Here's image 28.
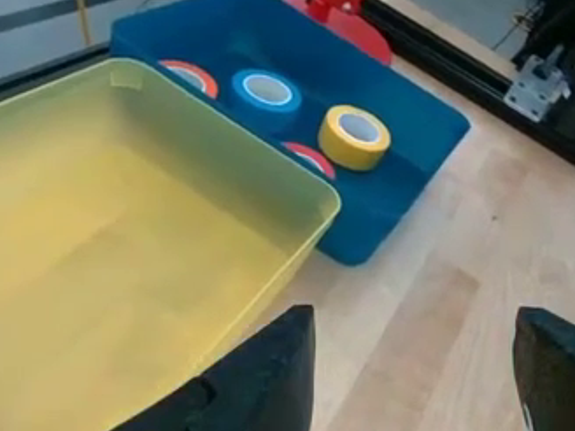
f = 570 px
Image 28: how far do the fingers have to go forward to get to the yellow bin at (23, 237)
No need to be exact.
Along the gripper's pointing direction, the yellow bin at (23, 237) lies ahead of the fingertips by 217 mm.
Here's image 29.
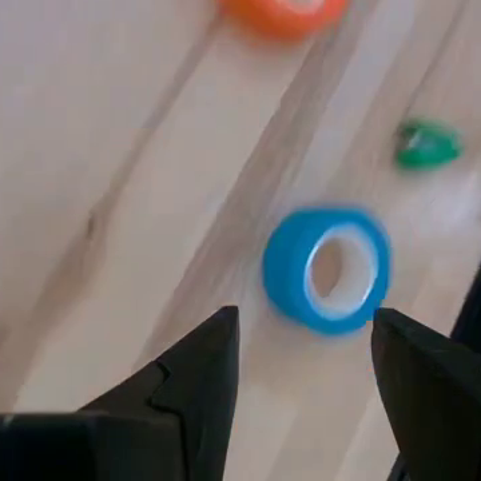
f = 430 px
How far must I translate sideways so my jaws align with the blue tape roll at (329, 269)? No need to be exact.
The sideways correction needed to align the end effector with the blue tape roll at (329, 269) is 24 mm to the right.
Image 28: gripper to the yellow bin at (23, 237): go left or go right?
The yellow bin at (23, 237) is positioned to the gripper's left.
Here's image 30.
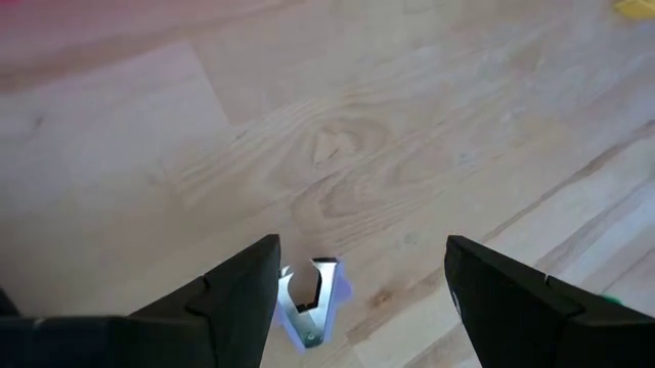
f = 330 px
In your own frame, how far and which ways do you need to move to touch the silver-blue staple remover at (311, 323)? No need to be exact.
From the current fingertip position, the silver-blue staple remover at (311, 323) is reached by moving 21 mm to the left, 79 mm down and 51 mm forward.
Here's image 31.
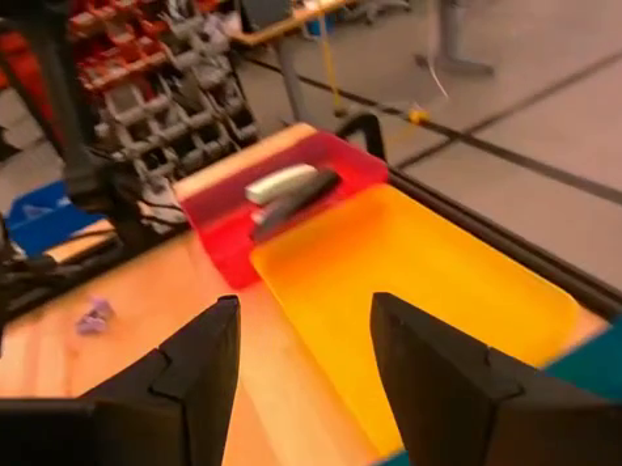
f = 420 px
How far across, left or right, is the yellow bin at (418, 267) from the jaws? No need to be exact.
I need to move sideways to line up with the yellow bin at (418, 267), and the move is 160 mm to the right.
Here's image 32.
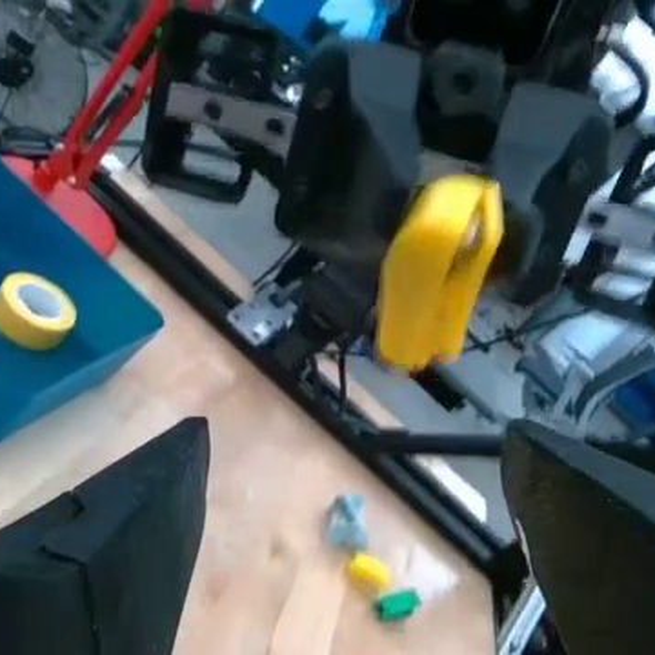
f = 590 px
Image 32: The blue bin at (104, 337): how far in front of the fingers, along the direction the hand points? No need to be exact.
Along where the gripper points, the separation between its tips and the blue bin at (104, 337) is 379 mm.
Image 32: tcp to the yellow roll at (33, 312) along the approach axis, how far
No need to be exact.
The approach depth from the fingertips to the yellow roll at (33, 312) is about 334 mm.
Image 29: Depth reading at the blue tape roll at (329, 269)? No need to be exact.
The range from the camera to the blue tape roll at (329, 269) is 226 mm.
